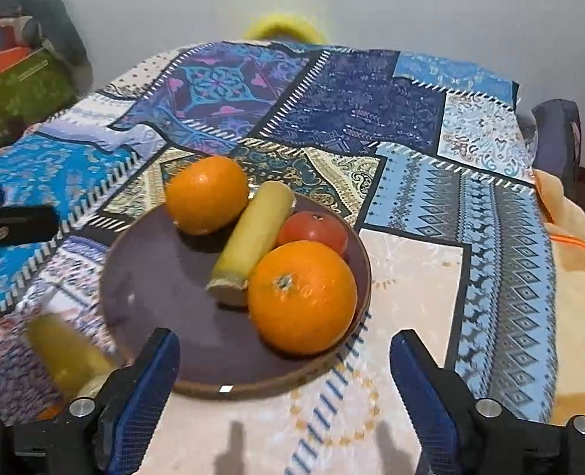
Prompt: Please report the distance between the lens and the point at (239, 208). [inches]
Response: roughly 10.3 inches

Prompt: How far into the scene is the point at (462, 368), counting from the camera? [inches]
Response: roughly 7.9 inches

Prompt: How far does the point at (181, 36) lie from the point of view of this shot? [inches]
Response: roughly 47.1 inches

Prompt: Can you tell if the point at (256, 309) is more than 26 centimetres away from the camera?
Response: no

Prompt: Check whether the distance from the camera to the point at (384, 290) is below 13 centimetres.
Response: no

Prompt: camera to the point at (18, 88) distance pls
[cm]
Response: roughly 102.9 centimetres

